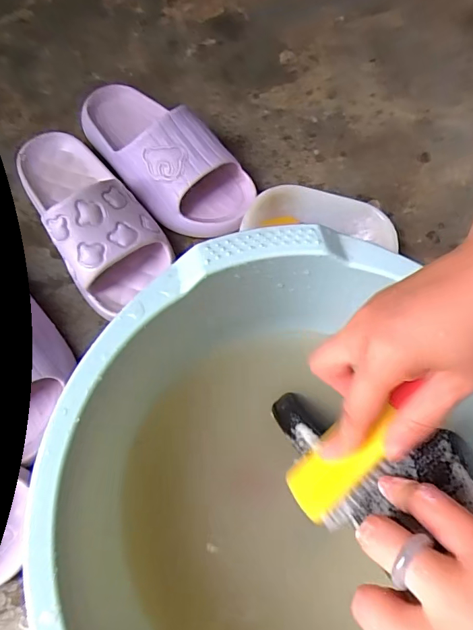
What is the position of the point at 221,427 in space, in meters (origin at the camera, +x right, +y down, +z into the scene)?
(-0.014, 0.102, 0.415)

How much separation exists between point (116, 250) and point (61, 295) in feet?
0.298

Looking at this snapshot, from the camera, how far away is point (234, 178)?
52.2 cm

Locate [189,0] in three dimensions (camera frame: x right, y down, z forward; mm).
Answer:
(-67, -454, 654)

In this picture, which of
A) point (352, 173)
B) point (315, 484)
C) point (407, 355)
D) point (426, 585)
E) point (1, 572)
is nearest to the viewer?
point (426, 585)

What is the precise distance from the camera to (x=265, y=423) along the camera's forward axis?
0.429m

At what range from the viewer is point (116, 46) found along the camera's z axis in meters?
0.618

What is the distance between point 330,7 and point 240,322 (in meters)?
0.536

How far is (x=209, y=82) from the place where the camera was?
592mm

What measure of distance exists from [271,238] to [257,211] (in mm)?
153

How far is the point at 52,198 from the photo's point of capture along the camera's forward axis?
1.672ft

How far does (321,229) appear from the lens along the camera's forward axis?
33.5cm

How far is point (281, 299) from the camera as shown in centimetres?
38.3

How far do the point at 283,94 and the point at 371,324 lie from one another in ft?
1.536

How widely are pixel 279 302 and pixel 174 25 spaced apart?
48.9cm

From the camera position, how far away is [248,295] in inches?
14.46

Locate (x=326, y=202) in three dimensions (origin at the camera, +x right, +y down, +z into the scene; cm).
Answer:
(9.4, -11.7, 47.5)

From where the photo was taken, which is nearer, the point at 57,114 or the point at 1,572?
the point at 1,572

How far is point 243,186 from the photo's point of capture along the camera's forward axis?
52.3 cm

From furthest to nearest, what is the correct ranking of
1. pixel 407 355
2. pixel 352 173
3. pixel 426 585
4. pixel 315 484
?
pixel 352 173
pixel 315 484
pixel 407 355
pixel 426 585

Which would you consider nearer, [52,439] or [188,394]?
[52,439]

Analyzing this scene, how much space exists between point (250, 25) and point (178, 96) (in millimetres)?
163

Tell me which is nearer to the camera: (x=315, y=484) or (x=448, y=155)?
(x=315, y=484)
